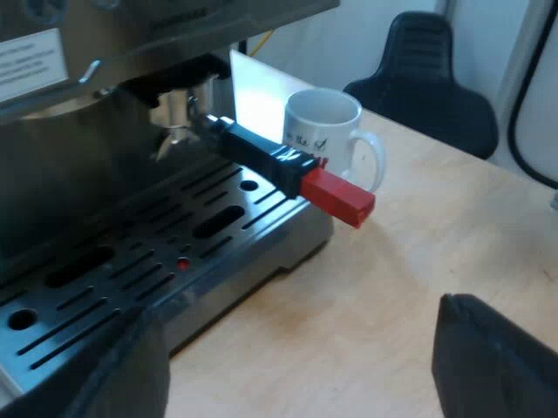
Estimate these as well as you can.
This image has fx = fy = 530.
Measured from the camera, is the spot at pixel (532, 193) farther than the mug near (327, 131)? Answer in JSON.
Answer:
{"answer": true}
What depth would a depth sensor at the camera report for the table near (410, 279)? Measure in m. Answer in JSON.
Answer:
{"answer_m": 0.501}
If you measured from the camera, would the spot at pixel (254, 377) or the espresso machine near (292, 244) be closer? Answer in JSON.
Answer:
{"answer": "spot at pixel (254, 377)"}
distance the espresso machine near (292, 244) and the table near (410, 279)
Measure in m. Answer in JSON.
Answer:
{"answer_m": 0.121}
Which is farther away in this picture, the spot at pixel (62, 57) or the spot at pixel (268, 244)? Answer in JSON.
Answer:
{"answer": "spot at pixel (268, 244)"}
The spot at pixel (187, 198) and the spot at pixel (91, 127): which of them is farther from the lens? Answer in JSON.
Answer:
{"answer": "spot at pixel (187, 198)"}
